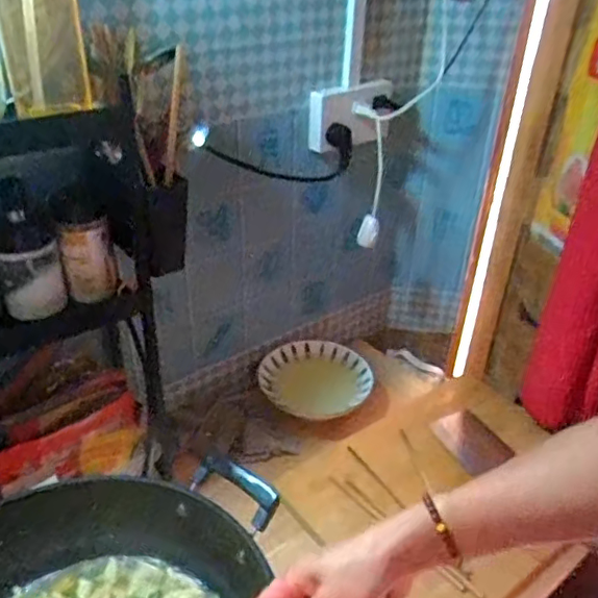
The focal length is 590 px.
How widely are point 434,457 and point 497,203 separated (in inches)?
21.35

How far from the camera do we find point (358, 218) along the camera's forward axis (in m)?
1.109

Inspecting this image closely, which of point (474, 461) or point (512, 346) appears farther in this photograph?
point (512, 346)

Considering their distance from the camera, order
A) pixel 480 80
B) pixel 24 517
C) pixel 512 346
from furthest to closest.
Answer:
pixel 512 346, pixel 480 80, pixel 24 517

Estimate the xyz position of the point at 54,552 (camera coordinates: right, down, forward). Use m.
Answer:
(-0.271, 0.281, 0.656)

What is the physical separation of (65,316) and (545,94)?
826 millimetres

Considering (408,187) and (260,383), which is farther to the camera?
(408,187)

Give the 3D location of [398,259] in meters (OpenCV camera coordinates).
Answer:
(0.209, -0.082, 1.243)

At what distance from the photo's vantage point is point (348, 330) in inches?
49.84

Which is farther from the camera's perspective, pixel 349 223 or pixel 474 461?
pixel 349 223

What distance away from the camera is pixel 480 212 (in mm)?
1210

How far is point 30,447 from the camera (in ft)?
2.352

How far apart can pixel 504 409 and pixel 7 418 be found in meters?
0.801

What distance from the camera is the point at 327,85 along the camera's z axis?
3.202 ft

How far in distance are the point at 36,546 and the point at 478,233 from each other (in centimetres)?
98.3

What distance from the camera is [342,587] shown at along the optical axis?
0.431 m

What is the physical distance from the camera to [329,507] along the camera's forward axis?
87.6 centimetres

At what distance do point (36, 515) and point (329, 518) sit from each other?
40.3 cm

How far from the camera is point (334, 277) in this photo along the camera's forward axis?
3.909 feet

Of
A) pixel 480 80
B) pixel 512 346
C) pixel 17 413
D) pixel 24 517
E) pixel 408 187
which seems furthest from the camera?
pixel 512 346

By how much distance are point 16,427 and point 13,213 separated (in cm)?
27.0

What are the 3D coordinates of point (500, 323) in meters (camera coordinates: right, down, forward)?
(0.444, 0.054, 1.306)

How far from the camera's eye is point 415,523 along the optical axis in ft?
1.428
